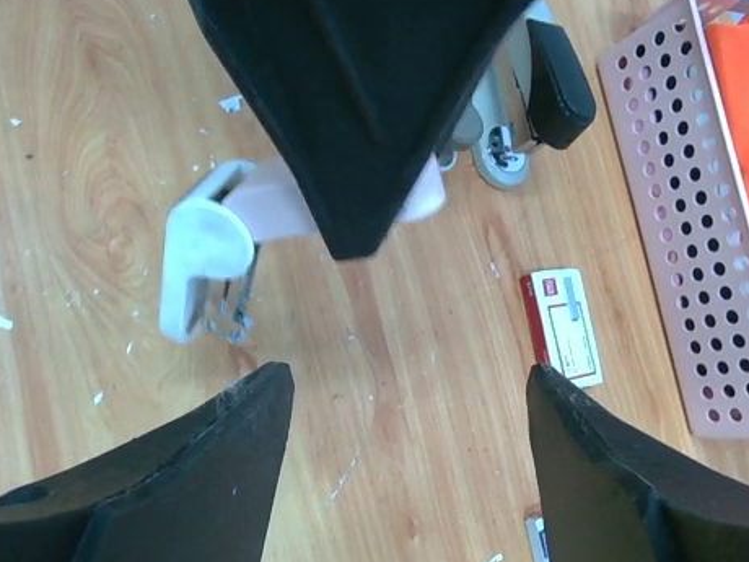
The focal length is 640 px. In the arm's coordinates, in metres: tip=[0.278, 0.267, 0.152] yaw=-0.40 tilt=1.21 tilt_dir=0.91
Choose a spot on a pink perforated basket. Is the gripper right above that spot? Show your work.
Pink perforated basket: at (741, 383)
Where the gripper would land: (224, 417)
Offset right in the image ≈ 0.290 m
Offset up in the image ≈ 0.029 m
Image right, in the arm's axes = (cos(yaw), sin(yaw)) = (cos(-0.40), sin(-0.40)) = (0.921, -0.389)
Image up, in the arm's axes = (-sin(yaw), cos(yaw)) = (0.389, 0.921)
Move = offset right * image right + offset up * image up = 0.290 * (0.921, -0.389) + 0.029 * (0.389, 0.921) = (0.278, -0.086) m
Goal = tip + move = (0.278, 0.267) + (0.278, -0.086) = (0.556, 0.181) m
Distance to move = sqrt(0.278^2 + (-0.086)^2) = 0.291 m
Lined up (within 0.02 m)? 0.291 >= 0.02, so no
